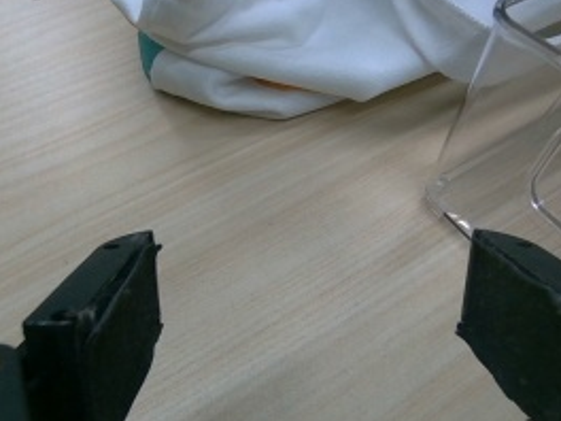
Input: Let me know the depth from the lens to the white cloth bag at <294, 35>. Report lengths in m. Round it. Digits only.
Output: 0.19
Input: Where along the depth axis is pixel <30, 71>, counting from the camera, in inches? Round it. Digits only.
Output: 9
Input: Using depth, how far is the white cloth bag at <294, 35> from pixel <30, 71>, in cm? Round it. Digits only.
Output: 13
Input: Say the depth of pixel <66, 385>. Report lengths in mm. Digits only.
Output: 66
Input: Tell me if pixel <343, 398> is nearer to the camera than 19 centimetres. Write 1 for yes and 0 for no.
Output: 1
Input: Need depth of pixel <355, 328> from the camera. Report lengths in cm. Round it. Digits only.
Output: 15
